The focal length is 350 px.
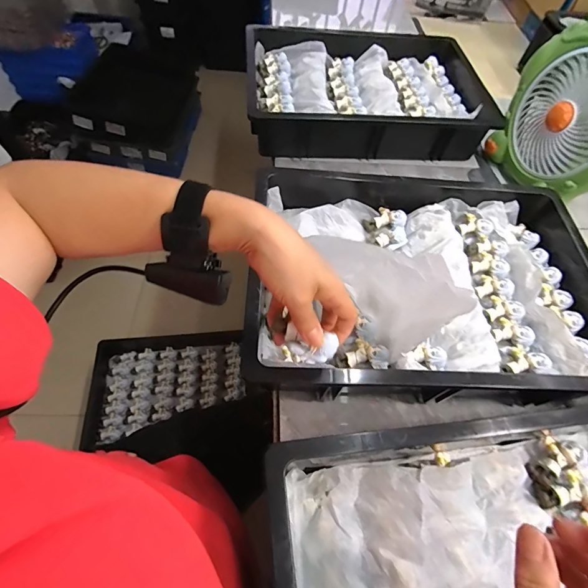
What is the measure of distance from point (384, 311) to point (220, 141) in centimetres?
205.8

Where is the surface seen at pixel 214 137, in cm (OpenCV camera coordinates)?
(-48.2, -95.2, 215.5)

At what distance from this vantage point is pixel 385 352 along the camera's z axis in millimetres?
399

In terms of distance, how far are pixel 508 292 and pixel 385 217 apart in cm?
19.1

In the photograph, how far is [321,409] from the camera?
42.0 centimetres

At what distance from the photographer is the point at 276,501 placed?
0.950 feet

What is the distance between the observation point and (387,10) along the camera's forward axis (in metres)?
2.09

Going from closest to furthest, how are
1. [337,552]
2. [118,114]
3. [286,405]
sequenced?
[337,552] → [286,405] → [118,114]

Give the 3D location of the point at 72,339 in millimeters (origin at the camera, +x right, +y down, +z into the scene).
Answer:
(-852, 176, 1365)

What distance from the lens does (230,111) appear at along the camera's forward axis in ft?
6.80

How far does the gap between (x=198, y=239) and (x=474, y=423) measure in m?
0.30

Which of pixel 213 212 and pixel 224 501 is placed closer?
pixel 213 212

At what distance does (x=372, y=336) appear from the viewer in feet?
1.40

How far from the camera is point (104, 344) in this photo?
1093 millimetres

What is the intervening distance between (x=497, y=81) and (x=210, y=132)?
5.556 feet

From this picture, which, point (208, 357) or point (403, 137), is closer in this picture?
point (403, 137)

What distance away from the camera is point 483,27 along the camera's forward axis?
0.97 metres

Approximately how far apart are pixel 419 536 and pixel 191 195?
1.173 ft

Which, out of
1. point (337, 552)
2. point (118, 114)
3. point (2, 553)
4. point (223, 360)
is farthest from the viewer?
point (118, 114)

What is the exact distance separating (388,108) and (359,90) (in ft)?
0.27

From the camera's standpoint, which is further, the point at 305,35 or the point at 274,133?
the point at 305,35

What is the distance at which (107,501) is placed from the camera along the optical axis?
0.19 m

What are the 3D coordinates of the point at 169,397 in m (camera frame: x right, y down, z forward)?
(-0.361, 0.300, 1.031)
